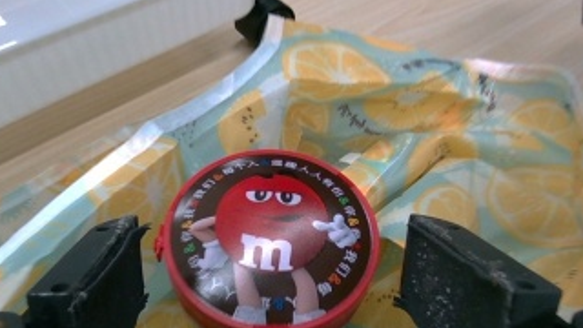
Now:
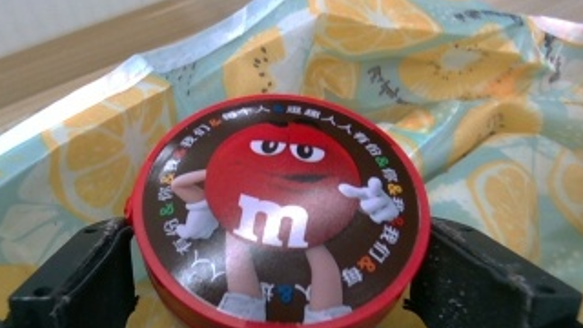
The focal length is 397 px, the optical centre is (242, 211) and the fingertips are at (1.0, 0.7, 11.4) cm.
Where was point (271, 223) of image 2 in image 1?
[265, 253]
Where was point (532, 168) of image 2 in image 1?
[471, 187]
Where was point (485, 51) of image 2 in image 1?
[431, 92]
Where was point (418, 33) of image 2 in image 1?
[372, 85]
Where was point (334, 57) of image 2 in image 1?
[307, 102]
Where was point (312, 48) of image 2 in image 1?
[288, 101]
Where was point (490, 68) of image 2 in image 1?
[438, 102]
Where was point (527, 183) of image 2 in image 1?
[465, 200]
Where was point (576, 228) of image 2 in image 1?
[509, 233]
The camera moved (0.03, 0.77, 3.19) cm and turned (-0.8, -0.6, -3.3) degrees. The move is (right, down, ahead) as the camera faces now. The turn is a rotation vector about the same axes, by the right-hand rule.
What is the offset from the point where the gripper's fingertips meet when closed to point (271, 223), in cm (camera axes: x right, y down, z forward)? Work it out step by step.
Same point in image 1: (265, 253)
Lens distortion: small
Without the rotation = (265, 253) rotated by (0.8, 0.6, 3.3) degrees = (267, 249)
Parallax in y = 249 − 223 = 26 px
Pixels from centre = 249 − 211 = 38 px
Depth = (focal length × move down − pixels from centre × move ahead) ÷ parallax = (397 × 0.77 − 38 × 3.19) ÷ 26 = (305.69 − 121.22) ÷ 26 = 184.47 ÷ 26 = 7.1 cm
Right of the camera = (x − centre x) × depth ÷ focal length = (271 − 242) × 7.1 ÷ 397 = 0.5 cm
Down from the camera = (y − centre y) × depth ÷ focal length = (223 − 211) × 7.1 ÷ 397 = 0.2 cm
From the fingertips = (right, down, depth) − fingertips = (0.5, 0.2, 7.1) − (1.0, 0.7, 11.4) = (-0.5, -0.5, -4.3) cm
Would closing now pinch that exact spot? maybe
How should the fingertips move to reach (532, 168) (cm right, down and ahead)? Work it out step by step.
Same point in image 1: (471, 187)
Lens distortion: small
Without the rotation = (471, 187) rotated by (0.8, 0.6, 3.3) degrees = (478, 195)
Parallax in x = 478 − 532 = -54 px
Pixels from centre = 478 − 242 = 236 px
Depth = (focal length × move right − pixels from centre × move ahead) ÷ parallax = (397 × 0.03 − 236 × 3.19) ÷ (-54) = (11.91 − 752.84) ÷ (-54) = -740.93 ÷ (-54) = 13.7 cm
Right of the camera = (x − centre x) × depth ÷ focal length = (532 − 242) × 13.7 ÷ 397 = 10.0 cm
Down from the camera = (y − centre y) × depth ÷ focal length = (168 − 211) × 13.7 ÷ 397 = -1.5 cm
From the fingertips = (right, down, depth) − fingertips = (10.0, -1.5, 13.7) − (1.0, 0.7, 11.4) = (9.0, -2.2, 2.3) cm
Would closing now pinch that exact spot? no
